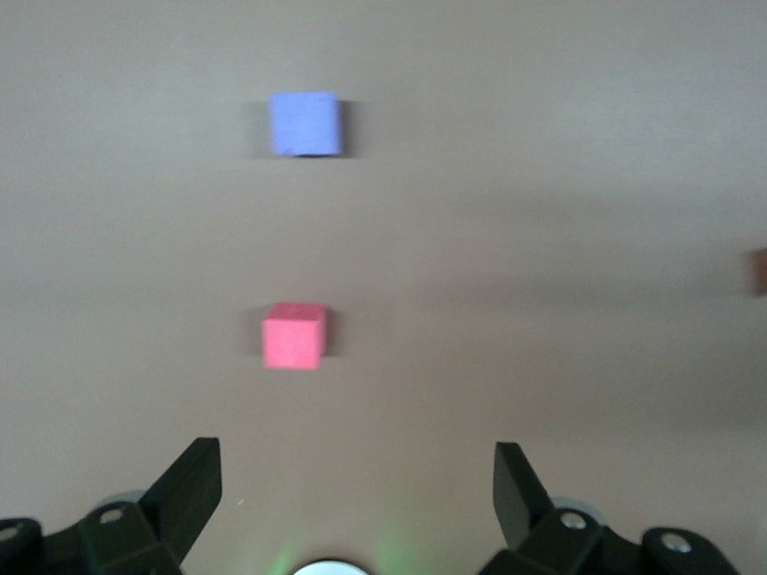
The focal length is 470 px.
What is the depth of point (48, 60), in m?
0.500
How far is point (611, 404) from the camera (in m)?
0.612
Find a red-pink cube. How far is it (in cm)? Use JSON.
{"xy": [294, 326], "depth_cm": 52.4}
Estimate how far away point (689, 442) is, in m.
0.627
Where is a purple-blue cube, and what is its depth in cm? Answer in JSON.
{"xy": [305, 116], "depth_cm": 45.9}
